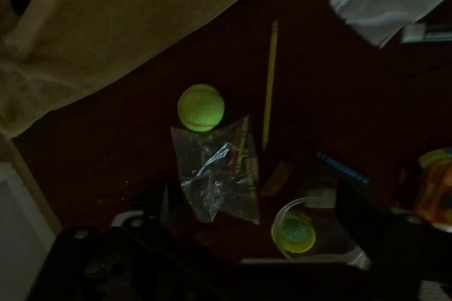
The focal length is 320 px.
When the blue crayon is pulled away from the tennis ball, which side of the blue crayon goes first, left or right?
1: right
2: left
1
If this photo were mirrored top-to-bottom, would the blue crayon appear on the left or right of the tennis ball?
1: left
2: right
2
